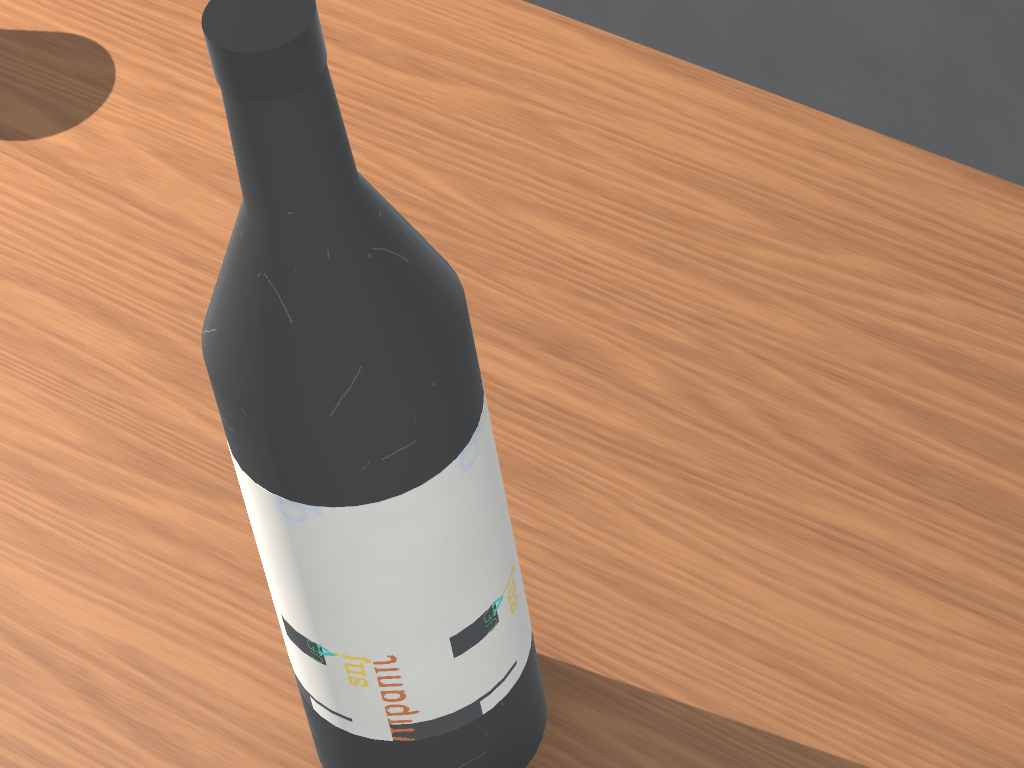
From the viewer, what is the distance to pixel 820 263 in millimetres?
1193

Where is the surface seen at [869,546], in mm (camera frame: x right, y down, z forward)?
(118, 54, 1101)

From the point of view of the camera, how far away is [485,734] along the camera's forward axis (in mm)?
1031

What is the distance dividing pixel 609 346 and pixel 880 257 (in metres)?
0.103

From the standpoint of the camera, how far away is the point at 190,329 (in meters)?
1.212

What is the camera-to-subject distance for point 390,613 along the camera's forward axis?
0.976 meters

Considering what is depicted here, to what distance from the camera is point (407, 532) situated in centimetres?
95.3

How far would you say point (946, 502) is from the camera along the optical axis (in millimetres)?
1110

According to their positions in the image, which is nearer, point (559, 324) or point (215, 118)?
point (559, 324)

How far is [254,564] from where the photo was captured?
1.131 m

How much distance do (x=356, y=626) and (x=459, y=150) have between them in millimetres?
321

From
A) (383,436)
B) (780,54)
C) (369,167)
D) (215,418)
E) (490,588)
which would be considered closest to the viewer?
(383,436)

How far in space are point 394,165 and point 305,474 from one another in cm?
34.2

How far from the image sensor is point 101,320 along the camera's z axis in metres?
1.221

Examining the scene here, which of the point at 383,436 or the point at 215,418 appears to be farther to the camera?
the point at 215,418

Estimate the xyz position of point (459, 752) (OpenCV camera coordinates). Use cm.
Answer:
(-1.6, 11.4, 103.0)

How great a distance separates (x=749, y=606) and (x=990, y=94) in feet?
1.721

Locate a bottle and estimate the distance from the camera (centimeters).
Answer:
[360,431], 91.9 centimeters
